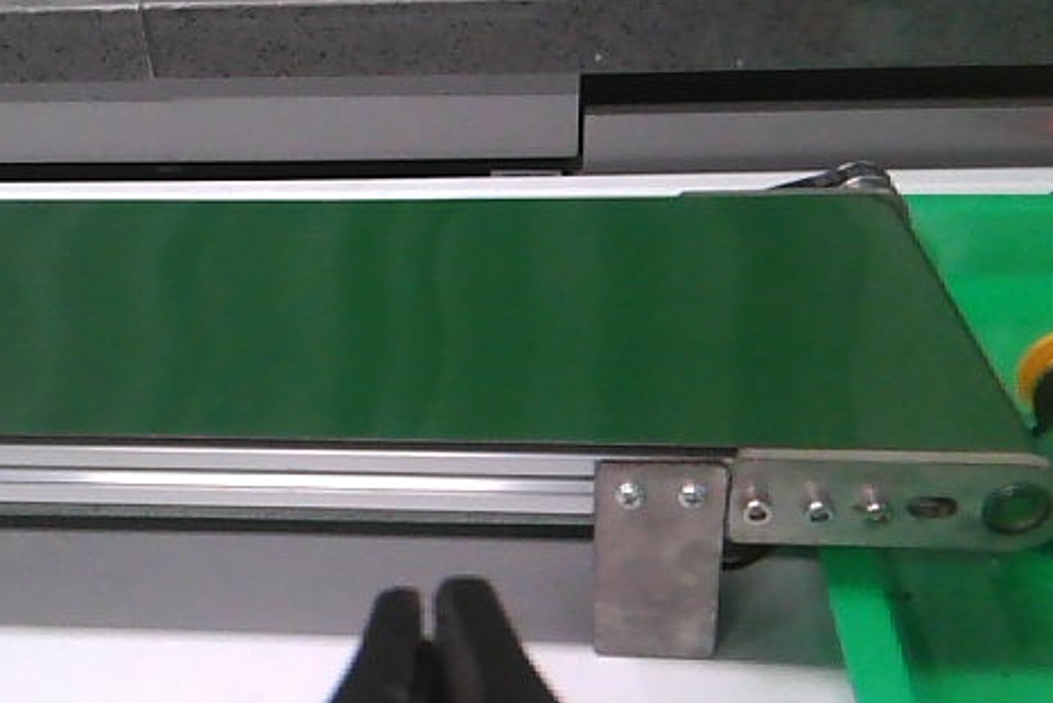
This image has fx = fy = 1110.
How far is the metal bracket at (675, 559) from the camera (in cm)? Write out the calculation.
Actual size ≈ 3.3 cm
Edges: (595, 559), (719, 559)
Size in pixels = 719 - 595 = 124 px
Depth = focal length × actual size / size in pixels = 1110 × 3.3 / 124 = 29.5 cm
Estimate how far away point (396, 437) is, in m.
0.297
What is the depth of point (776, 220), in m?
0.391
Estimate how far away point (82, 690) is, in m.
0.322
